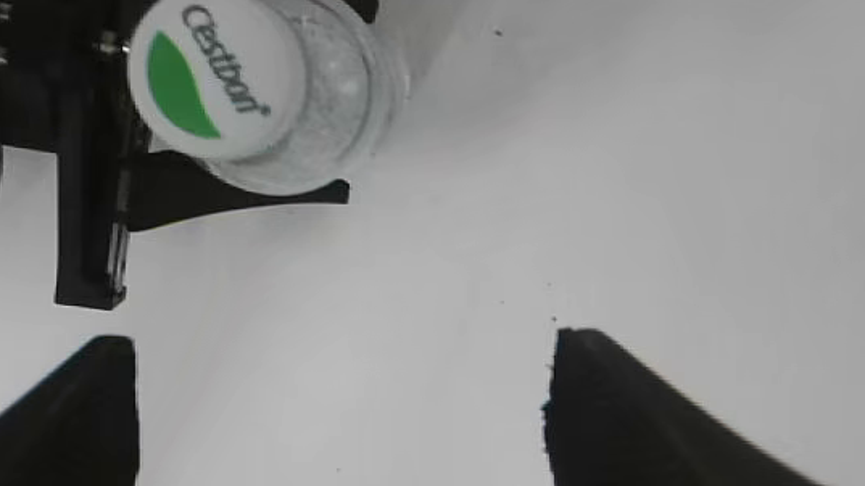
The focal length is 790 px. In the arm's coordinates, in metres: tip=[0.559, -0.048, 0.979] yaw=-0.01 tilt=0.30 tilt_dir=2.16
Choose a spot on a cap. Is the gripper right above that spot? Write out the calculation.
Cap: at (218, 70)
Spot straight below the gripper: (422, 202)
Error right in the picture: about -0.027 m
Error up in the picture: about 0.049 m
Picture right, in the arm's axes = (cos(yaw), sin(yaw)) = (cos(-0.01), sin(-0.01)) = (1.000, -0.010)
Picture up, in the arm's axes = (-sin(yaw), cos(yaw)) = (0.010, 1.000)
Move = error right * picture right + error up * picture up = -0.027 * (1.000, -0.010) + 0.049 * (0.010, 1.000) = (-0.027, 0.049) m
Target = tip + move = (0.559, -0.048) + (-0.027, 0.049) = (0.532, 0.001) m
Distance to move = sqrt((-0.027)^2 + 0.049^2) = 0.056 m
Lined up (within 0.02 m)? 0.056 >= 0.02, so no
